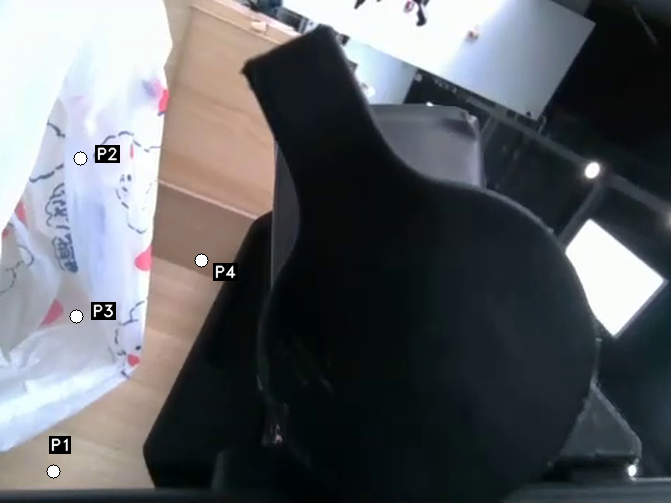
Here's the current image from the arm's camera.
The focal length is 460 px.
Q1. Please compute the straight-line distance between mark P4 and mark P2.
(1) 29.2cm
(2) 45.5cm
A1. 2

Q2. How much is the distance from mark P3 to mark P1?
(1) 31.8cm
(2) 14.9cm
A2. 2

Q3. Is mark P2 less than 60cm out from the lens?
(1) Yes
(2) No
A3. 1

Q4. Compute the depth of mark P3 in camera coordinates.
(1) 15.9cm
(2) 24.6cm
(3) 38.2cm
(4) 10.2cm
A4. 3

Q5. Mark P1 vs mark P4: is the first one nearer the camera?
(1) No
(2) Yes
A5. 2

